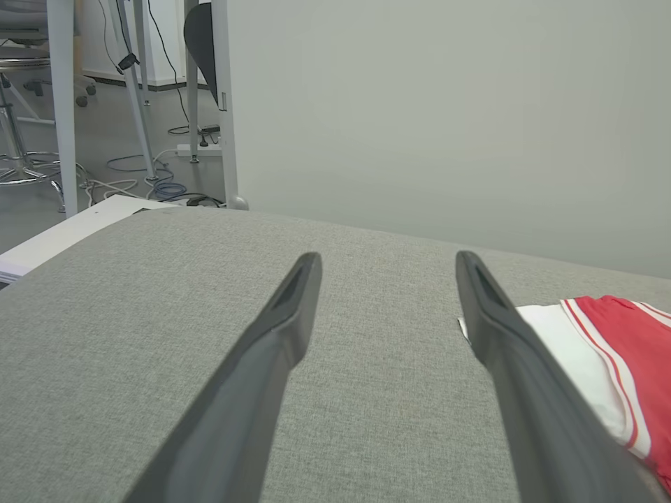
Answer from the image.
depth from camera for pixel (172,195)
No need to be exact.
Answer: 128 centimetres
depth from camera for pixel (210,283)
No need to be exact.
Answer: 33 centimetres
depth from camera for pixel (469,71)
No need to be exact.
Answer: 53 centimetres
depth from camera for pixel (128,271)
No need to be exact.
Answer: 35 centimetres
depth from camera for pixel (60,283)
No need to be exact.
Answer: 34 centimetres
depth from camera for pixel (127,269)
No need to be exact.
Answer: 36 centimetres
